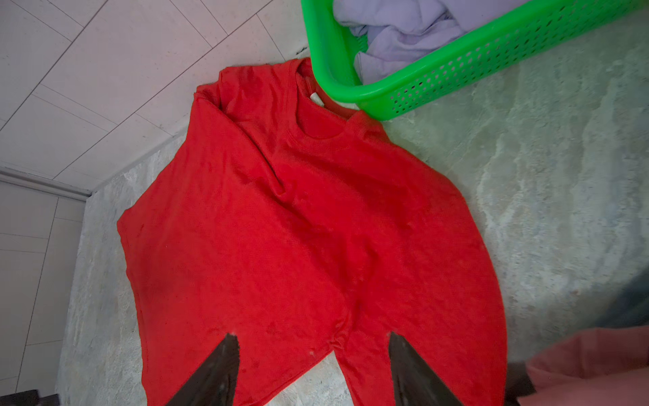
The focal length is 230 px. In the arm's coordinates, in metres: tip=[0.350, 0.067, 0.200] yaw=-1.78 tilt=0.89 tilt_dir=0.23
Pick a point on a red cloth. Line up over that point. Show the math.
Red cloth: pixel (298, 240)
Spot straight below the gripper: (388, 313)
Gap right in the picture ≈ -0.111 m
Gap up in the picture ≈ 0.086 m
Picture right, in the arm's axes = (cos(yaw), sin(yaw)) = (cos(-1.78), sin(-1.78)) = (-0.208, -0.978)
Picture up, in the arm's axes = (-sin(yaw), cos(yaw)) = (0.978, -0.208)
Move = gap right × picture right + gap up × picture up = -0.111 × (-0.208, -0.978) + 0.086 × (0.978, -0.208) = (0.107, 0.091) m
New position = tip + move = (0.350, 0.067) + (0.107, 0.091) = (0.457, 0.158) m
Distance to move = √(0.107² + 0.091²) = 0.140 m
Already lined up (within 0.02 m)? 0.140 ≥ 0.02, so no
